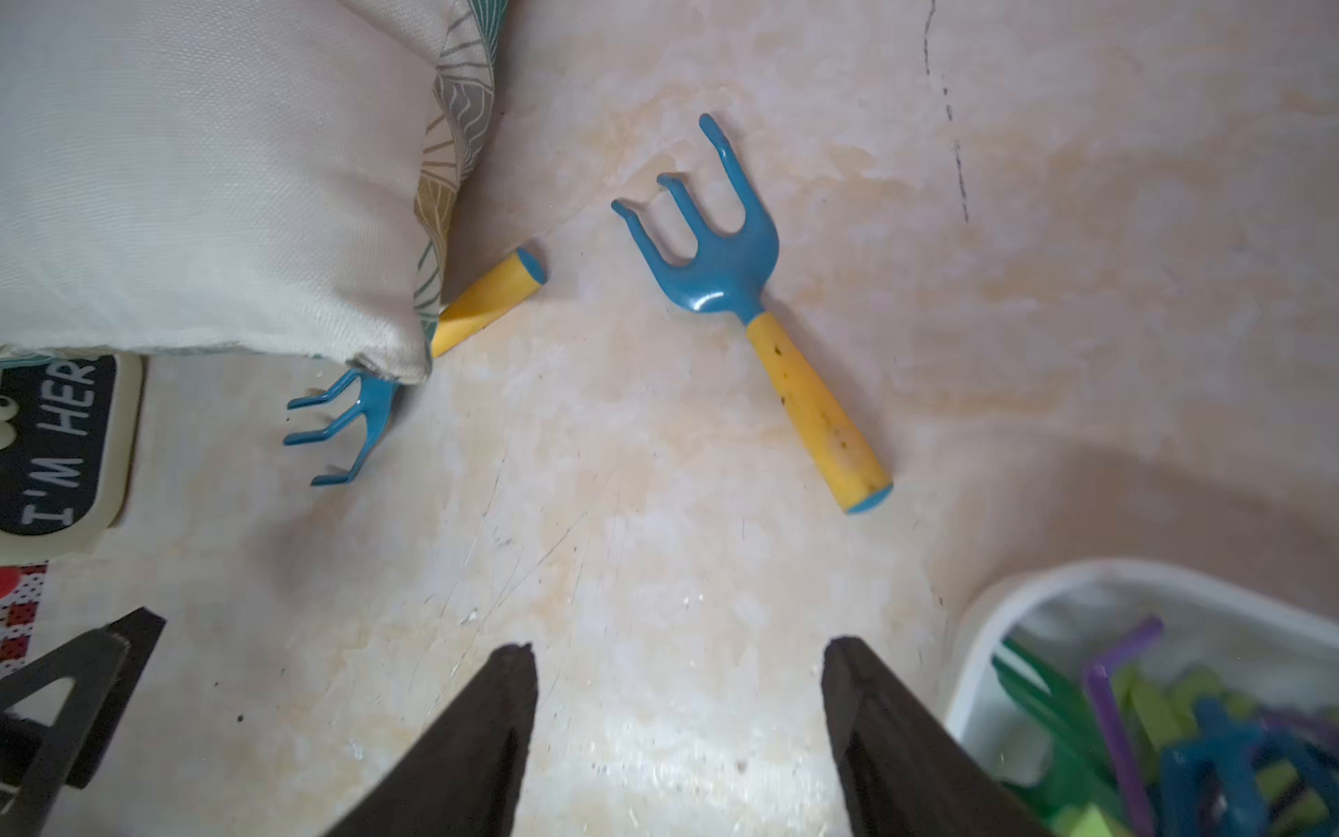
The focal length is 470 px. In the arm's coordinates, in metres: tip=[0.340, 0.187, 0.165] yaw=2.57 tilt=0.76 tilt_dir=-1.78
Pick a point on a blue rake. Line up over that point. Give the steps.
Blue rake: pixel (754, 311)
Spot straight below the gripper: (773, 593)
Gap right in the image ≈ -0.002 m
Gap up in the image ≈ 0.136 m
Image right, in the arm's axes = (cos(yaw), sin(yaw)) = (cos(2.57), sin(2.57)) = (-0.841, 0.541)
Image up, in the arm's axes = (-sin(yaw), cos(yaw)) = (-0.541, -0.841)
Move = gap right · image right + gap up · image up = -0.002 · (-0.841, 0.541) + 0.136 · (-0.541, -0.841) = (-0.072, -0.115) m
Goal = tip + move = (0.340, 0.187) + (-0.072, -0.115) = (0.268, 0.072) m
Length of the move = √((-0.072)² + (-0.115)²) = 0.136 m
Lined up to begin with (within 0.02 m)? 0.136 ≥ 0.02, so no
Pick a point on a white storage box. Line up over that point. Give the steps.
White storage box: pixel (1100, 569)
Spot straight below the gripper: (773, 593)
Gap right in the image ≈ 0.110 m
Gap up in the image ≈ 0.017 m
Image right, in the arm's axes = (cos(yaw), sin(yaw)) = (cos(2.57), sin(2.57)) = (-0.841, 0.541)
Image up, in the arm's axes = (-sin(yaw), cos(yaw)) = (-0.541, -0.841)
Move = gap right · image right + gap up · image up = 0.110 · (-0.841, 0.541) + 0.017 · (-0.541, -0.841) = (-0.102, 0.045) m
Goal = tip + move = (0.340, 0.187) + (-0.102, 0.045) = (0.238, 0.232) m
Length of the move = √((-0.102)² + 0.045²) = 0.111 m
Lined up to begin with (within 0.02 m)? 0.111 ≥ 0.02, so no
